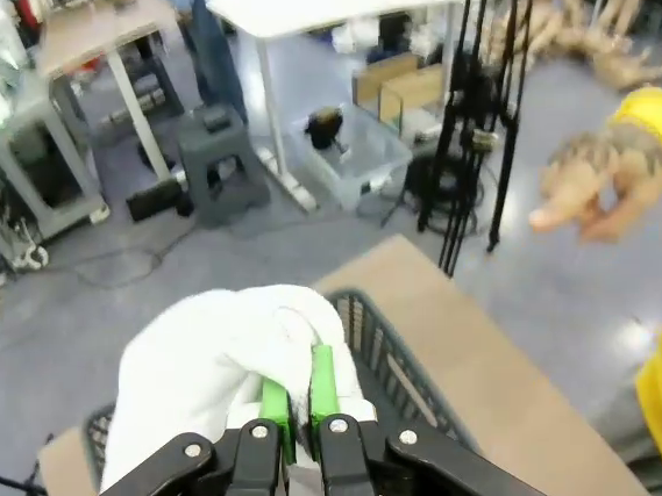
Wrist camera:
3D distance between pixel <599, 287> and pixel <529, 131> = 1.03 m
pixel <99, 80> camera depth = 2.94 m
distant one of pixel <626, 244>, pixel <275, 43> = pixel <275, 43>
farther from lens, pixel <599, 287> or pixel <529, 131> = pixel <529, 131>
depth of pixel <247, 236> = 1.77 m
camera range to pixel <488, 185> = 1.88 m
